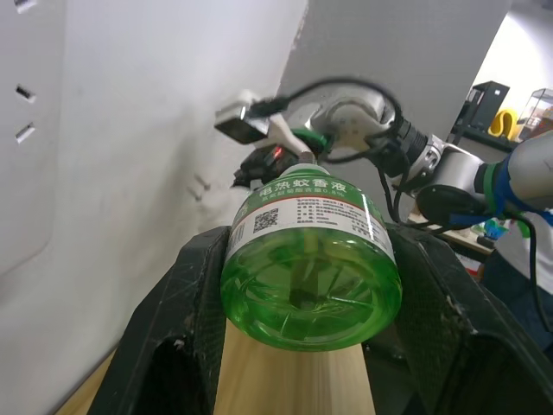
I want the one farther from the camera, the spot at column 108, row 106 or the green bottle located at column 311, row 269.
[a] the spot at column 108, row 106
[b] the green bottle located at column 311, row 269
a
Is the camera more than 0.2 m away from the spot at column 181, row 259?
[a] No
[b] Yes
a
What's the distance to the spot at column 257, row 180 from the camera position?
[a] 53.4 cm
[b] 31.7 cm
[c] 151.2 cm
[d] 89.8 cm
b
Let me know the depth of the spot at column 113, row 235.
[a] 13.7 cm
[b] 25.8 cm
b
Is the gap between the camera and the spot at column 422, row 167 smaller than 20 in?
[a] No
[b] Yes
b
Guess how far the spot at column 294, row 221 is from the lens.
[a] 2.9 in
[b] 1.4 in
a
